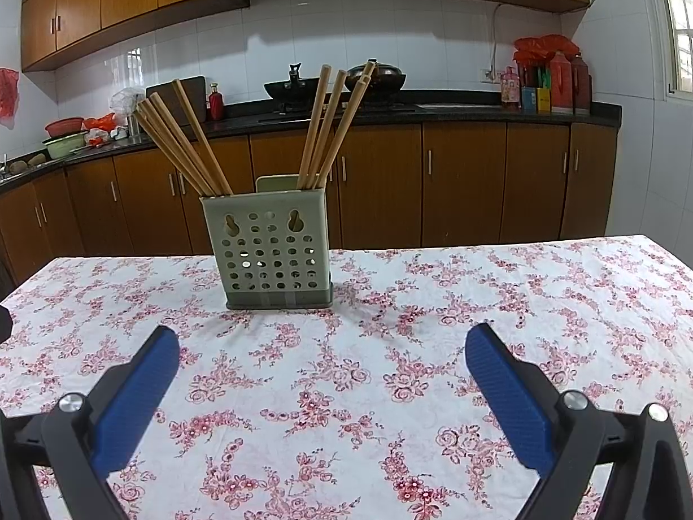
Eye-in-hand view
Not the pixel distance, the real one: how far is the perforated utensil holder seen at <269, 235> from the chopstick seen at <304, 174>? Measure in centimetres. 7.7 centimetres
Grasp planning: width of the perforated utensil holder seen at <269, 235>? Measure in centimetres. The perforated utensil holder seen at <269, 235>: about 12.8 centimetres.
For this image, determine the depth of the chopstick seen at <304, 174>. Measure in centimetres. Roughly 33.0 centimetres.
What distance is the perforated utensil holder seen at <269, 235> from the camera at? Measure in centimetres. Around 36.3 centimetres.
